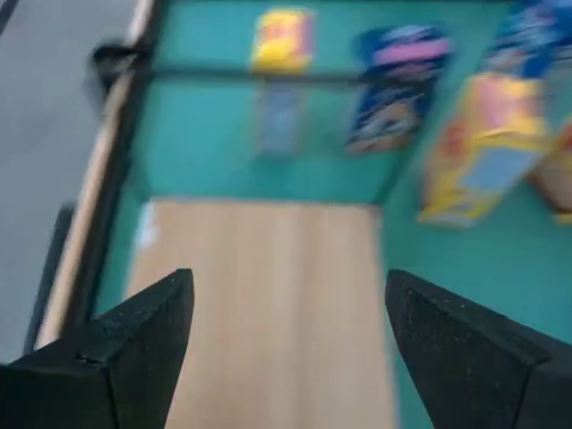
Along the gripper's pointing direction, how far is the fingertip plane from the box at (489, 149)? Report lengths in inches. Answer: 7.1 in
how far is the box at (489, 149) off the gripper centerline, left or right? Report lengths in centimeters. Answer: 15.7 cm right
